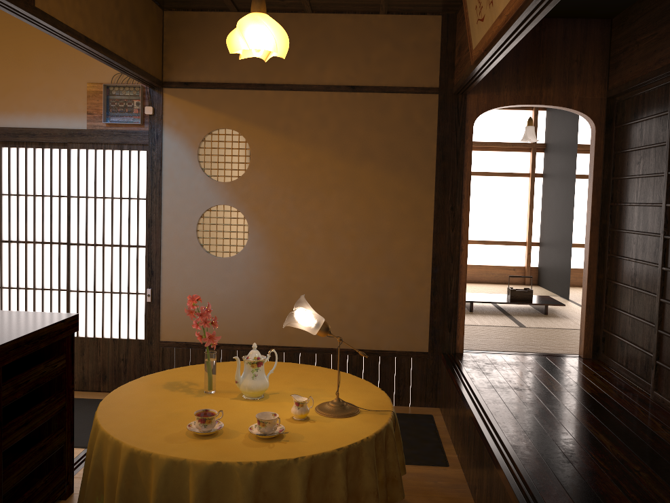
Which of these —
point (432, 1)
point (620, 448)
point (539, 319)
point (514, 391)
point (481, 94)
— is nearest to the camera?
point (620, 448)

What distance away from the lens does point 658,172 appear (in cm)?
383

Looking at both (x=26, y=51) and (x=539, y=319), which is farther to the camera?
(x=539, y=319)

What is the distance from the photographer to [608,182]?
4.57m

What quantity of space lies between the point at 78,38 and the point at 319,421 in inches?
95.4

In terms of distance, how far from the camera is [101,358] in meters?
4.90

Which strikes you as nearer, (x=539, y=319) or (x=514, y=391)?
(x=514, y=391)

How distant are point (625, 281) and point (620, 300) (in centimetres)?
15

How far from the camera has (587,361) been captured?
15.2 feet

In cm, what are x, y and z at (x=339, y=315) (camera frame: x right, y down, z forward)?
(4, 51, 476)

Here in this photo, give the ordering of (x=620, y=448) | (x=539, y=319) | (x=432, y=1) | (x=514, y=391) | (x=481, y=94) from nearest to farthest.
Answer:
1. (x=620, y=448)
2. (x=514, y=391)
3. (x=432, y=1)
4. (x=481, y=94)
5. (x=539, y=319)

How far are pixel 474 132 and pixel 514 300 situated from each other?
704cm

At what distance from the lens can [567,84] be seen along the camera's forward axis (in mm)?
4530

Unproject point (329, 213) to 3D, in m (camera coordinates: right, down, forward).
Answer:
(-0.04, -0.30, 4.70)

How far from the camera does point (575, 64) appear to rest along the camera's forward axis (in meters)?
4.52

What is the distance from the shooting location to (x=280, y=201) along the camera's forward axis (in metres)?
4.71

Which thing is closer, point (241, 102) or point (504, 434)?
point (504, 434)

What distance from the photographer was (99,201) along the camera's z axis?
21.7 ft

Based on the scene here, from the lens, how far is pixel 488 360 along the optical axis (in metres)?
4.56

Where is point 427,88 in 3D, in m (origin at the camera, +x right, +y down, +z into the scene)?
(0.71, -1.25, 4.57)

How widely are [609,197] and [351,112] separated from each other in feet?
6.78

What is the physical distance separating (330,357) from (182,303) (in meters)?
1.25

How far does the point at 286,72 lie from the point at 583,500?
3.50 meters
